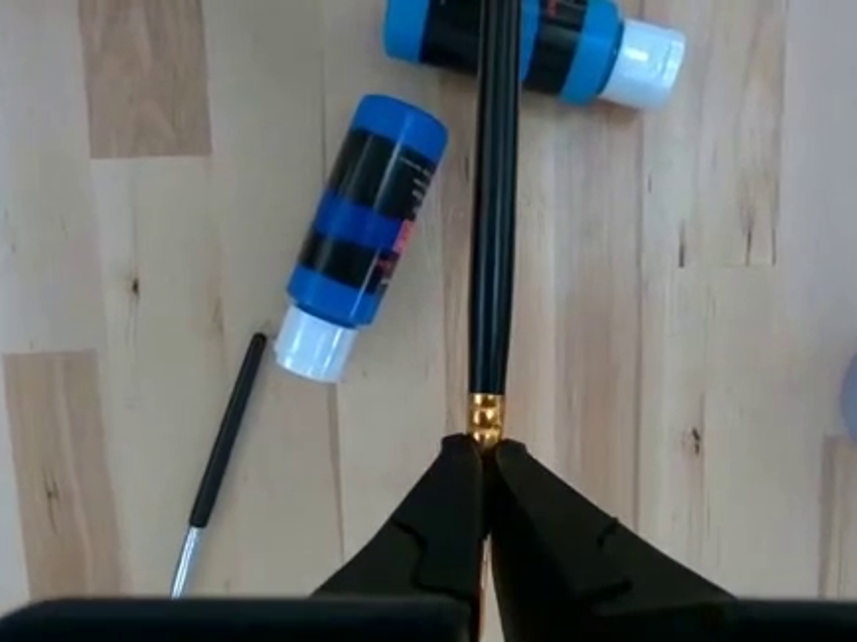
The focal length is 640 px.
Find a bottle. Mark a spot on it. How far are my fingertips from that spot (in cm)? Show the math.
Where the fingertips would meet: pixel (485, 466), depth ≈ 10.9 cm
Bottle: pixel (397, 137), depth ≈ 21.2 cm
Forward = object depth - fingertip depth = 21.2 - 10.9 = 10.3 cm
Right of the fingertips ≈ -1.9 cm
Down from the fingertips ≈ -9.1 cm
Distance = √(forward² + right² + down²) = √(10.3² + (-1.9)² + (-9.1)²) = 13.9 cm
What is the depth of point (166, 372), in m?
0.255
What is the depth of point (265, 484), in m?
0.262
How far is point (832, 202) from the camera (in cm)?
24.8
